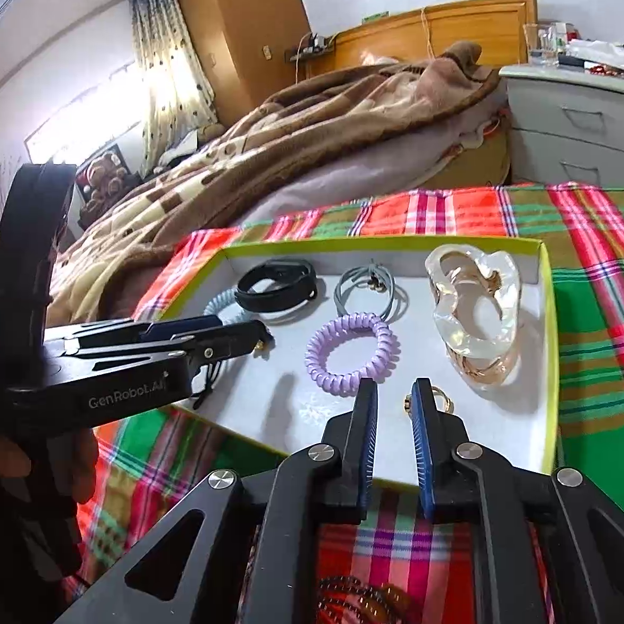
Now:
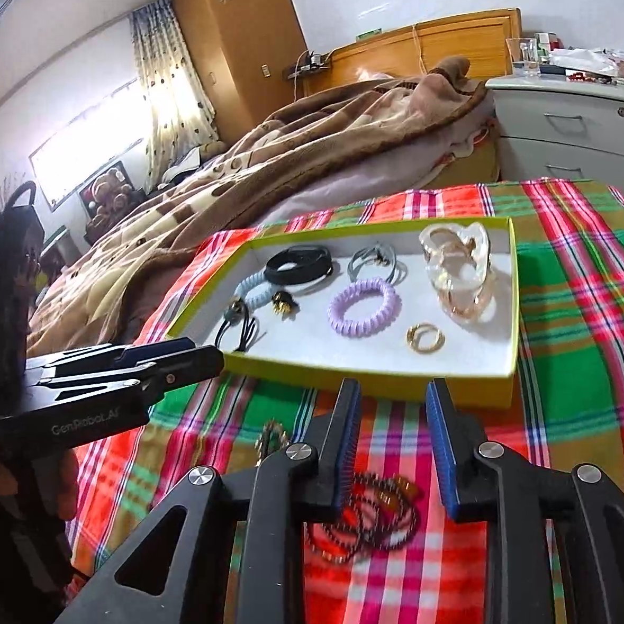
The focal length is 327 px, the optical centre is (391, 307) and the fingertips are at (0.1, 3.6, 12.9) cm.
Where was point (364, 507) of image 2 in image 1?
[346, 613]
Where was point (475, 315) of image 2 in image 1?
[496, 380]
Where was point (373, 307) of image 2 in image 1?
[363, 354]
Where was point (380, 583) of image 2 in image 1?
out of view
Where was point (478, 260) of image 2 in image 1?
[506, 307]
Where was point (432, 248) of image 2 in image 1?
[443, 283]
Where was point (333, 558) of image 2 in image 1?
out of view
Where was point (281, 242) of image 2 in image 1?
[259, 253]
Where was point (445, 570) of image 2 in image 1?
out of view
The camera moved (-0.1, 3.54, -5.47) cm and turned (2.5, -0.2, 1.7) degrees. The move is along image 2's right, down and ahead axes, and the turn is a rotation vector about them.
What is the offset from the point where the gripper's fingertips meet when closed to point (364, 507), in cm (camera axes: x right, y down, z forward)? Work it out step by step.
Same point in image 1: (346, 613)
Lens distortion: too large to triangulate
Depth by eye ≈ 14.1 cm
Right of the camera ≈ -1.4 cm
Down from the camera ≈ 10.1 cm
From the fingertips = (right, down, depth) - fingertips = (-1.4, 10.1, 14.1) - (0.1, 3.6, 12.9) = (-1.5, 6.5, 1.2) cm
Between the fingers? no
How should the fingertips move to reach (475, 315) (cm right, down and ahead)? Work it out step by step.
Same point in image 1: (496, 380)
Lens distortion: small
With the camera's turn undone = (496, 380) rotated by (-2.5, 0.2, -1.7) degrees = (501, 392)
Shift in y = 392 - 315 = 77 px
Pixels from centre = 392 - 307 = 85 px
Depth = (focal length * move down - pixels from centre * move ahead) / shift = (327 * 3.54 - 85 * (-5.47)) / 77 = (1157.58 - (-464.95)) / 77 = 1622.53 / 77 = 21.1 cm
Right of the camera = (x - centre x) * depth / focal length = (475 - 391) * 21.1 / 327 = 5.4 cm
Down from the camera = (y - centre y) * depth / focal length = (315 - 307) * 21.1 / 327 = 0.5 cm
From the fingertips = (right, down, depth) - fingertips = (5.4, 0.5, 21.1) - (0.1, 3.6, 12.9) = (5.3, -3.1, 8.2) cm
Between the fingers? no
